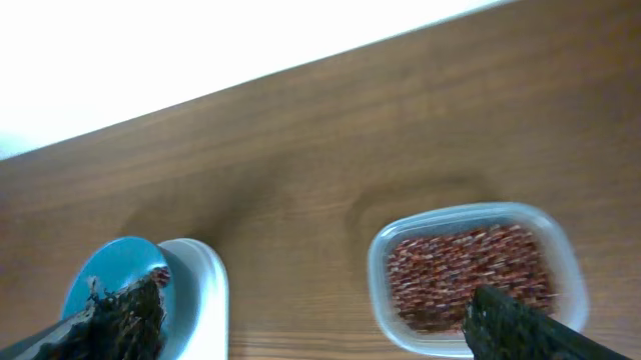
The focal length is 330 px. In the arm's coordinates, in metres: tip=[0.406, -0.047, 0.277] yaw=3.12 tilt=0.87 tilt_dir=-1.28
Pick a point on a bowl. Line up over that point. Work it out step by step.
Bowl: at (457, 219)
Spot straight below the gripper: (405, 307)
Gap right in the image ~ 0.054 m
Gap up in the image ~ 0.074 m
Image right, in the arm's axes = (cos(yaw), sin(yaw)) = (cos(3.12), sin(3.12)) = (-1.000, 0.022)
Image up, in the arm's axes = (-sin(yaw), cos(yaw)) = (-0.022, -1.000)
Move = gap right * image right + gap up * image up = 0.054 * (-1.000, 0.022) + 0.074 * (-0.022, -1.000) = (-0.056, -0.073) m
Target = tip + move = (0.406, -0.047) + (-0.056, -0.073) = (0.350, -0.120) m
Distance to move = sqrt((-0.056)**2 + (-0.073)**2) = 0.092 m
Lined up to begin with (within 0.02 m)? 0.092 >= 0.02, so no
